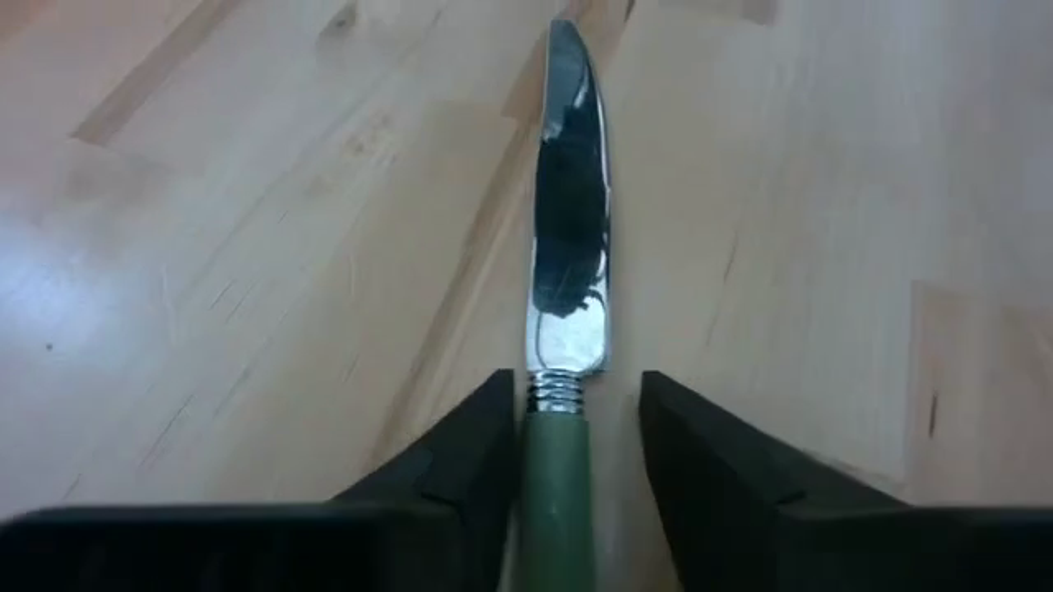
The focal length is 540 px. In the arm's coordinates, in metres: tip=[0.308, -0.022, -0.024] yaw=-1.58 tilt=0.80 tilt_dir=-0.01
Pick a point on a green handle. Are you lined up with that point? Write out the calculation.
Green handle: pixel (568, 528)
Where the gripper would land, going straight down: (580, 394)
Error right in the picture ≈ -0.005 m
Error up in the picture ≈ -0.027 m
Picture right, in the arm's axes = (cos(yaw), sin(yaw)) = (cos(-1.58), sin(-1.58)) = (-0.009, -1.000)
Picture up, in the arm's axes = (-sin(yaw), cos(yaw)) = (1.000, -0.009)
Move = error right * picture right + error up * picture up = -0.005 * (-0.009, -1.000) + (-0.027) * (1.000, -0.009) = (-0.027, 0.005) m
Target = tip + move = (0.308, -0.022) + (-0.027, 0.005) = (0.281, -0.017) m
Length of the move = sqrt((-0.027)^2 + 0.005^2) = 0.027 m
Lined up (within 0.02 m)? 0.027 >= 0.02, so no
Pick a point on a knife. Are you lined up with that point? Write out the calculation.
Knife: pixel (568, 314)
Where the gripper would land, going straight down: (580, 394)
Error right in the picture ≈ -0.004 m
Error up in the picture ≈ 0.008 m
Picture right, in the arm's axes = (cos(yaw), sin(yaw)) = (cos(-1.58), sin(-1.58)) = (-0.009, -1.000)
Picture up, in the arm's axes = (-sin(yaw), cos(yaw)) = (1.000, -0.009)
Move = error right * picture right + error up * picture up = -0.004 * (-0.009, -1.000) + 0.008 * (1.000, -0.009) = (0.008, 0.004) m
Target = tip + move = (0.308, -0.022) + (0.008, 0.004) = (0.316, -0.018) m
Length of the move = sqrt(0.008^2 + 0.004^2) = 0.009 m
Lined up (within 0.02 m)? 0.009 < 0.02, so yes
